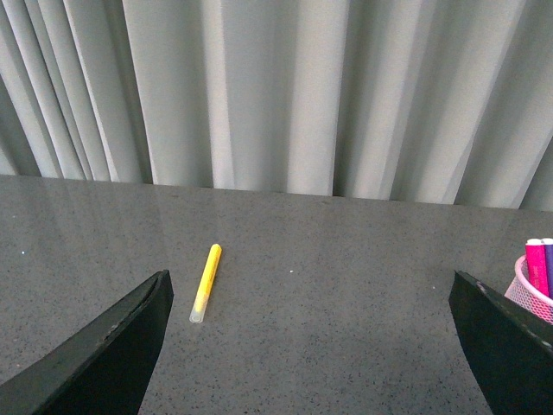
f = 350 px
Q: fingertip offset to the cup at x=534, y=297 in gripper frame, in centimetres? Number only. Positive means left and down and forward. [-23.9, +16.6, +16.5]
